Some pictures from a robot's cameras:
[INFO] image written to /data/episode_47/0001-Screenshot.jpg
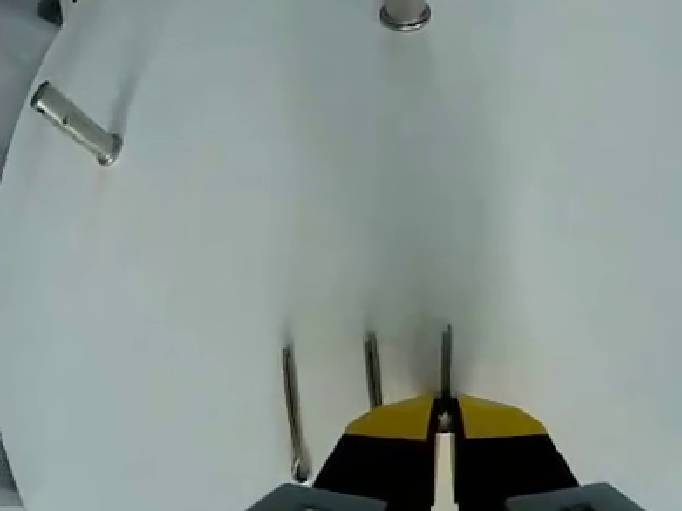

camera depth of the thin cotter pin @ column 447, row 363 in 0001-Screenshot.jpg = 12.3 cm.
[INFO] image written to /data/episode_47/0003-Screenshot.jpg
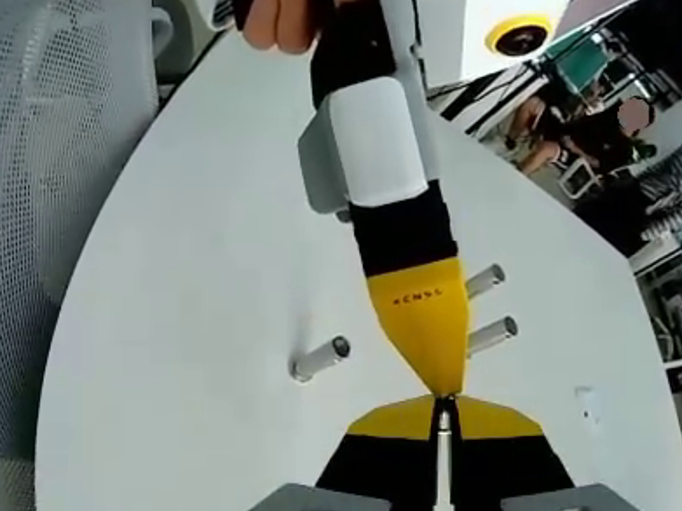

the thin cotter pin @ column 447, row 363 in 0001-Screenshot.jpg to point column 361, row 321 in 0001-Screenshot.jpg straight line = 3.4 cm.
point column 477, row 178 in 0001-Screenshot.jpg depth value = 13.3 cm.
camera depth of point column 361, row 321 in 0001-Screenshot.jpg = 13.1 cm.
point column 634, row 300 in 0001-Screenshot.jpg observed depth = 11.2 cm.
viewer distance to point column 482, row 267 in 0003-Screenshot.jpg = 43.4 cm.
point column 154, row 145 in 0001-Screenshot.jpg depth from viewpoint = 16.7 cm.
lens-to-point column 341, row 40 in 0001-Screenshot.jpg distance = 15.9 cm.
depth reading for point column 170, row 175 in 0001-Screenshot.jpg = 16.1 cm.
